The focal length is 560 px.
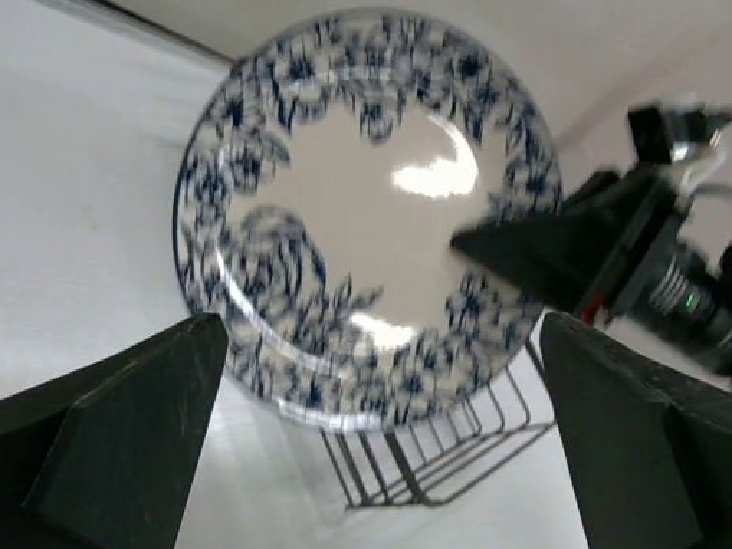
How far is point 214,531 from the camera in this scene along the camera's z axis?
1.306 feet

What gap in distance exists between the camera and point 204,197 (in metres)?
0.260

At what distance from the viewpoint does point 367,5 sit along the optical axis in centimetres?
65.8

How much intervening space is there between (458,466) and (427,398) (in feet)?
1.044

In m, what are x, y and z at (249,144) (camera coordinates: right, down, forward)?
(-0.055, -0.061, 0.267)

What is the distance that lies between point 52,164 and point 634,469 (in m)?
0.485

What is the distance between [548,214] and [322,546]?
0.310 metres

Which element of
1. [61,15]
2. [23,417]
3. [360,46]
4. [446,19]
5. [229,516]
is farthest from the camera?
[446,19]

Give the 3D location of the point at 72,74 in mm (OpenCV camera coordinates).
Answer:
(-262, -180, 514)

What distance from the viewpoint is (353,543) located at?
46.2cm

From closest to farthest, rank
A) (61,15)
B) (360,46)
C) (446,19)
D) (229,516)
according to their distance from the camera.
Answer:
(360,46), (229,516), (61,15), (446,19)

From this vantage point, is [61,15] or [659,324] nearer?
[659,324]

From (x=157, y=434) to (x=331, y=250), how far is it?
18.5 centimetres

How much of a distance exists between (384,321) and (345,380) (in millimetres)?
37

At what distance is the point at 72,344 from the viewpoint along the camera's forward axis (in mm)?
399

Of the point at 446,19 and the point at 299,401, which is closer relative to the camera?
the point at 299,401

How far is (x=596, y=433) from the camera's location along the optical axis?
0.107m

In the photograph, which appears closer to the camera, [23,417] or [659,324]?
[23,417]

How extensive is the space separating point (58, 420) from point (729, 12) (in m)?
1.035

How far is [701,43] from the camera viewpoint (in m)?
0.841

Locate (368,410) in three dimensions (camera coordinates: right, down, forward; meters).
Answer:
(0.002, 0.070, 0.293)

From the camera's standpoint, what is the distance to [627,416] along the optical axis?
0.091 metres

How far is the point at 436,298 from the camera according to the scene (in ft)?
1.023
